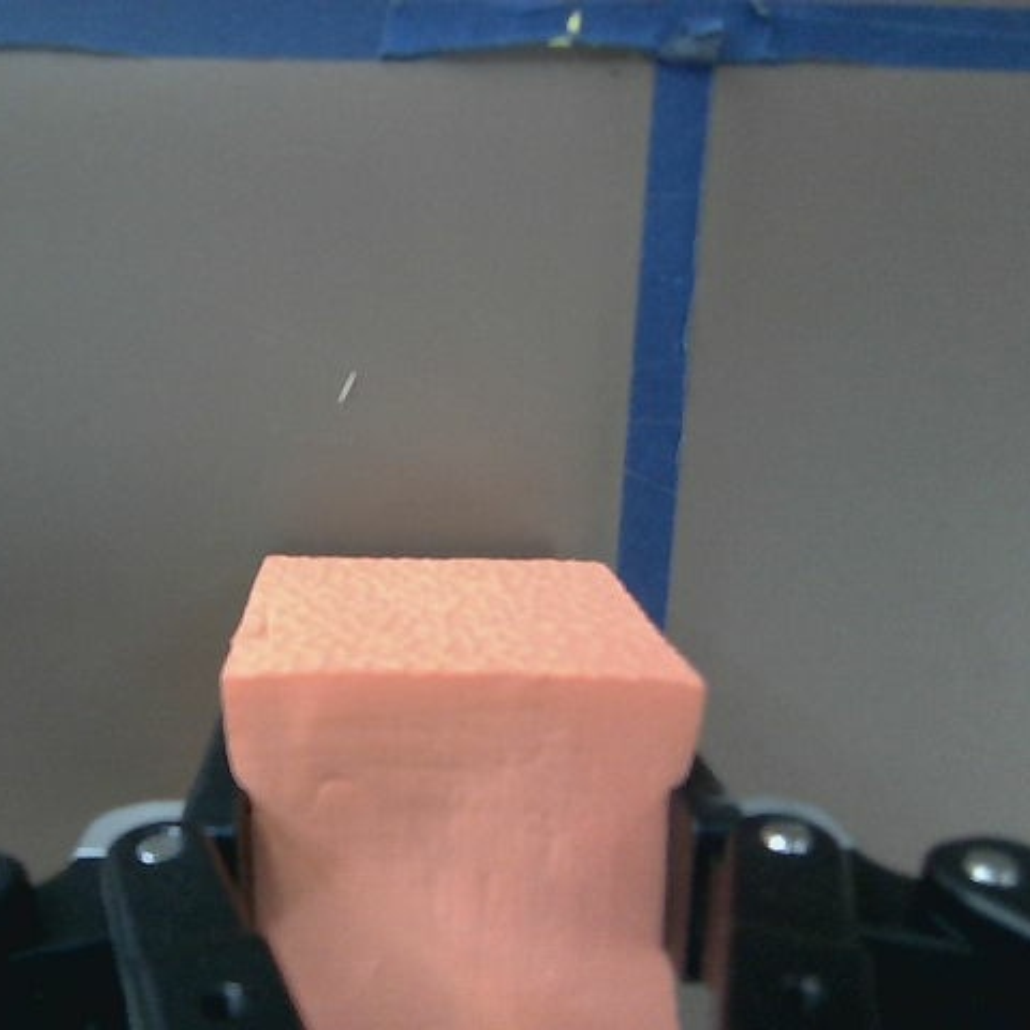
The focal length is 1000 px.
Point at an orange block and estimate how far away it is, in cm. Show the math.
Location: (464, 734)
Edge pixels: (249, 793), (666, 793)
Span in the image = 666 − 249 = 417 px
Physical span ≈ 5.1 cm
Depth = focal length × physical span / span in the image = 1000 × 5.1 / 417 = 12.2 cm
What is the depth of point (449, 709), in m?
0.122
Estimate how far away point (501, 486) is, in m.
0.179
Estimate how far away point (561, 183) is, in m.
0.170
